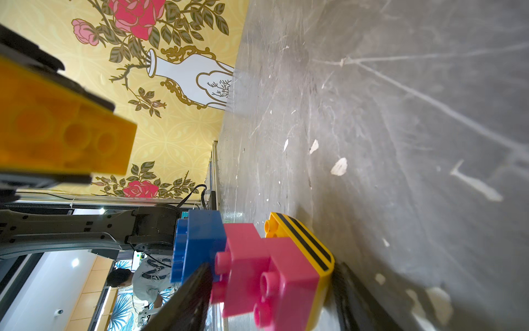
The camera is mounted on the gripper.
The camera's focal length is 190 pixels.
How big is the gap between the gripper tips and the separate yellow lego brick at 281,225? Round it. Reply in plain English.
=> That's about 2 cm.
